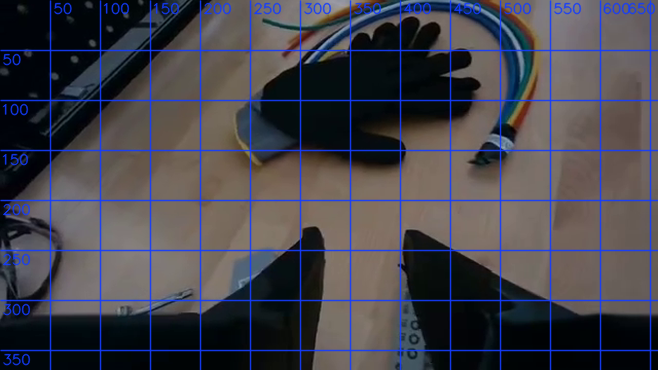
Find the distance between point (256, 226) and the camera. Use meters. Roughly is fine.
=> ~0.27 m
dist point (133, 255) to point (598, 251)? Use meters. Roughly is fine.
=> ~0.35 m
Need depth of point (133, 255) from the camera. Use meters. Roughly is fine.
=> ~0.29 m
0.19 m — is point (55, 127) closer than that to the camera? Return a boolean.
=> false
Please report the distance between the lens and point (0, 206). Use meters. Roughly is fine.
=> ~0.37 m
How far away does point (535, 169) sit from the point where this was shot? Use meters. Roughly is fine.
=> ~0.24 m
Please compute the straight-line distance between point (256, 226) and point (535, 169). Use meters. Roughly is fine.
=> ~0.22 m
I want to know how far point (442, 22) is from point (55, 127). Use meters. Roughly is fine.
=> ~0.48 m
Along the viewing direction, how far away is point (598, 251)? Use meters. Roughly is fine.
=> ~0.20 m
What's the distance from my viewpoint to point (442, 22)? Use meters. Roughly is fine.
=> ~0.36 m
